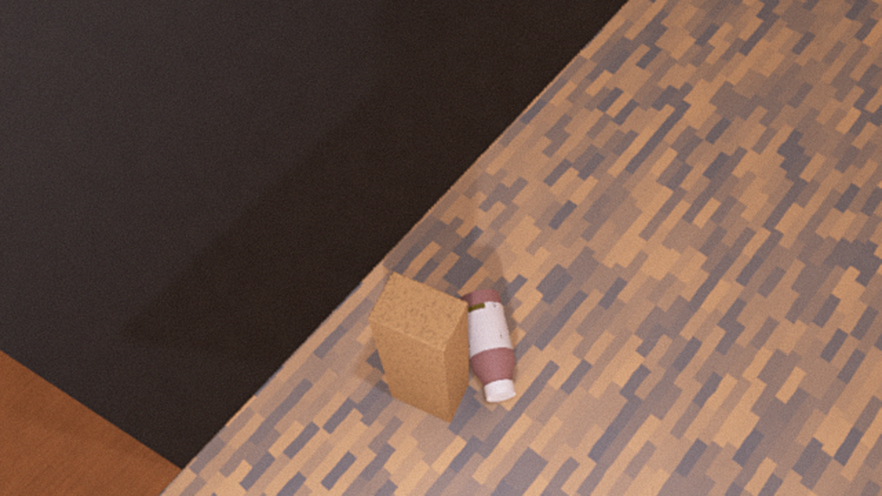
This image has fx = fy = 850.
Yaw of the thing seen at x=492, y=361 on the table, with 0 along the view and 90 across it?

7 deg

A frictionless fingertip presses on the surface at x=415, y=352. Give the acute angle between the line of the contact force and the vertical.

90 deg

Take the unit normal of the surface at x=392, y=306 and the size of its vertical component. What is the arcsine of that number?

90 deg

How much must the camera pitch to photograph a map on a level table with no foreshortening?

26 deg

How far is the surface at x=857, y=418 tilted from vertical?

90 deg

